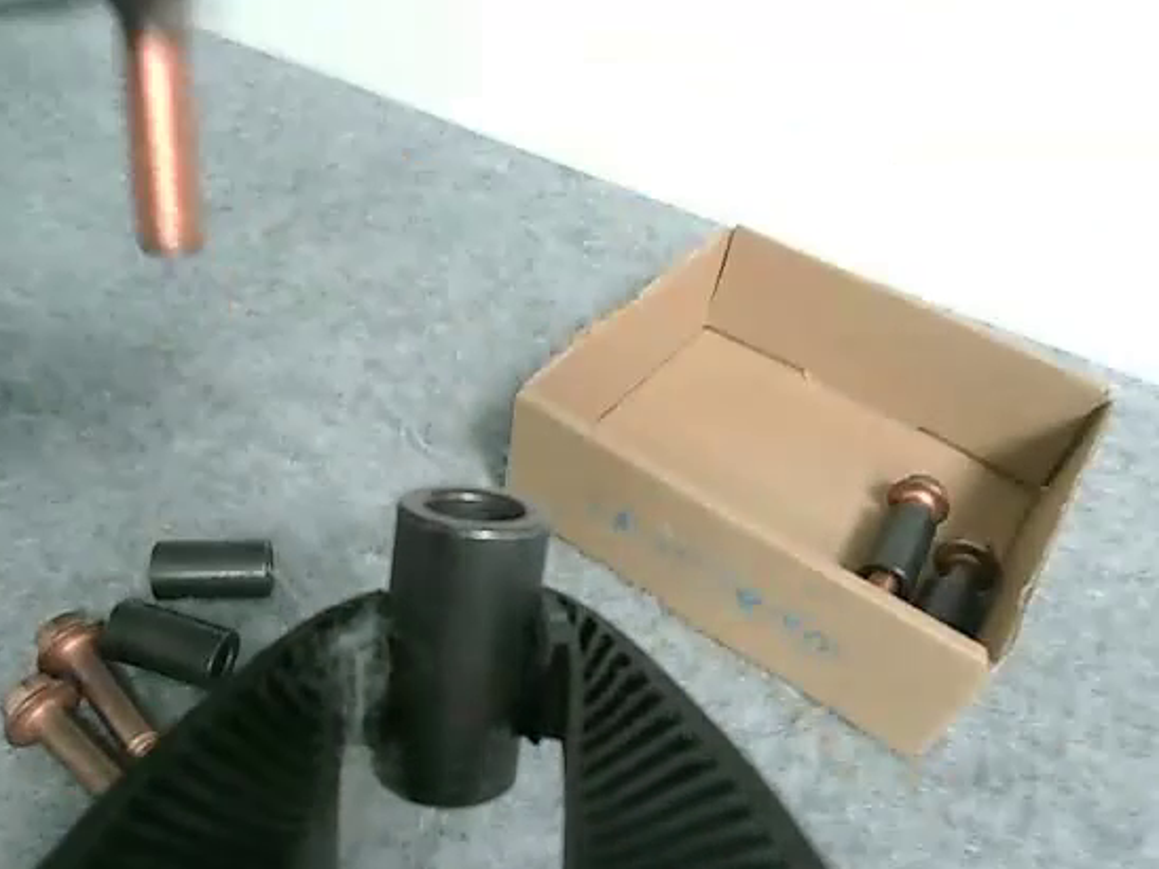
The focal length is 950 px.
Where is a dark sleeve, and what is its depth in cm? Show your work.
Pixel: (464, 637)
Endpoints: (439, 807), (482, 489)
Apparent size = √((482 − 439)² + (807 − 489)²) = 321 px
Real size ≈ 3.9 cm
Depth = focal length × real size / apparent size = 950 × 3.9 / 321 = 11.5 cm
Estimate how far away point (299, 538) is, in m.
0.31
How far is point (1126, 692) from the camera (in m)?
0.30
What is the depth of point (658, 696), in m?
0.10
